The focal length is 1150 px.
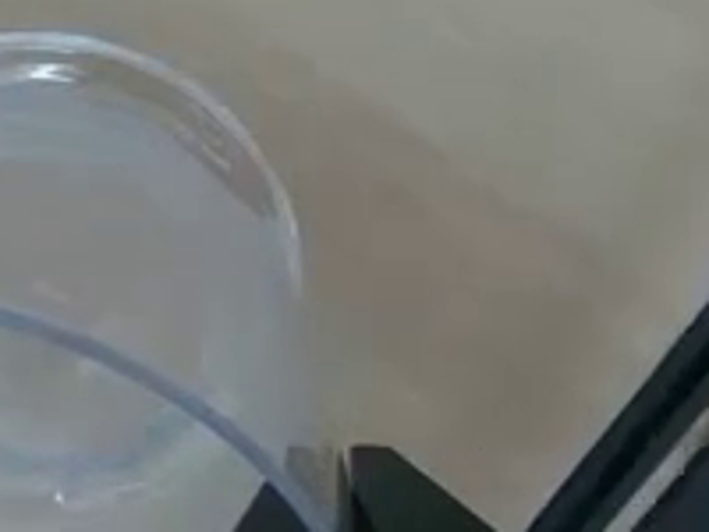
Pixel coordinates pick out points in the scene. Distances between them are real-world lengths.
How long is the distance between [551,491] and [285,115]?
72 mm

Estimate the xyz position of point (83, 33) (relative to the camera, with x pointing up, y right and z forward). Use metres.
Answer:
(0.032, -0.037, 0.155)

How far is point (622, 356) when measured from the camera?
17.8 cm

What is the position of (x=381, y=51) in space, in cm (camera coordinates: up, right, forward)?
(2.9, 0.3, 16.0)

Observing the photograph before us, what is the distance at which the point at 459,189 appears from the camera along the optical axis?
16.7 centimetres

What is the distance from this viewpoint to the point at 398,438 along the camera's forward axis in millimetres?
177

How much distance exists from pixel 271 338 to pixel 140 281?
0.82 inches

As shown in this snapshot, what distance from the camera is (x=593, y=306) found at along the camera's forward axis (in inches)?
6.88

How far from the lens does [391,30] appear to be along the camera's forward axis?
160 millimetres

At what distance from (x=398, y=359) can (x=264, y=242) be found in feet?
0.09

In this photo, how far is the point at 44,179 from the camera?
15.5 centimetres

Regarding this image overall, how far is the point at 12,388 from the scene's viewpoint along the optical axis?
15.9 cm

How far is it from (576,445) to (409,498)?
3.66 inches

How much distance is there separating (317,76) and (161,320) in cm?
4.0

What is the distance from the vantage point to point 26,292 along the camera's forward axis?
0.16 meters

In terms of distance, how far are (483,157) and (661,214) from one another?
2.7 cm

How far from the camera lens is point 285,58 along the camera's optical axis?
159 mm

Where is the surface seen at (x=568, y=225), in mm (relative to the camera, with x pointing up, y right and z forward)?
(6, 30, 171)
